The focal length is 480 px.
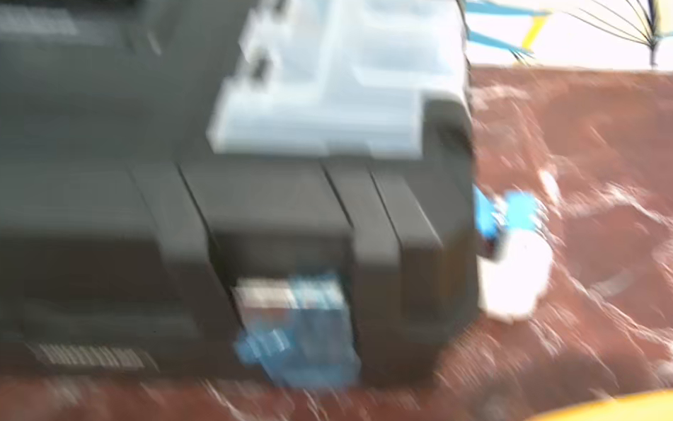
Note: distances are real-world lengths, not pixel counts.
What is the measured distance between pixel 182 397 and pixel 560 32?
19.02 inches

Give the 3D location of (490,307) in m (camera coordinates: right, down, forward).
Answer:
(0.108, 0.063, 0.312)

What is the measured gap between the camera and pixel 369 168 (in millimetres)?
180

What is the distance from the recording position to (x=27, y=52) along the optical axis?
235 millimetres

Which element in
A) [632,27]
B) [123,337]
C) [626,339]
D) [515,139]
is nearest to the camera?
[123,337]

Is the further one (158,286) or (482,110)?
(482,110)

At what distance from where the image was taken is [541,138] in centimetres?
42.8

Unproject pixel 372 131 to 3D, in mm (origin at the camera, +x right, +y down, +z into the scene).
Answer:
(16, -28, 190)

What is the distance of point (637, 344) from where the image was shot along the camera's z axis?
30.3 cm

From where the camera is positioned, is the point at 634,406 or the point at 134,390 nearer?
the point at 634,406

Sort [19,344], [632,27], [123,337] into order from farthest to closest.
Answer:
[632,27] > [19,344] > [123,337]

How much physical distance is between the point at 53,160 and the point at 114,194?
2.6 cm

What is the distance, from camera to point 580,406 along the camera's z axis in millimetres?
284

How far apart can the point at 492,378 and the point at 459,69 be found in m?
0.197

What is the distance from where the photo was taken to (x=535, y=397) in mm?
292

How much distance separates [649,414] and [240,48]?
0.885ft

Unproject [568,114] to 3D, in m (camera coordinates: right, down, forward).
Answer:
(0.232, -0.089, 0.443)

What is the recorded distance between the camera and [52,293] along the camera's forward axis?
22.8 centimetres

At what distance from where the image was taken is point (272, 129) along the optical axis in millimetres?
194

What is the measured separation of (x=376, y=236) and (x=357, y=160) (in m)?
0.028

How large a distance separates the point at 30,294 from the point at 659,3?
570 millimetres

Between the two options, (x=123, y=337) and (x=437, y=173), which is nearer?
(x=437, y=173)

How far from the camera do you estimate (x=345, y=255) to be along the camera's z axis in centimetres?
18.5
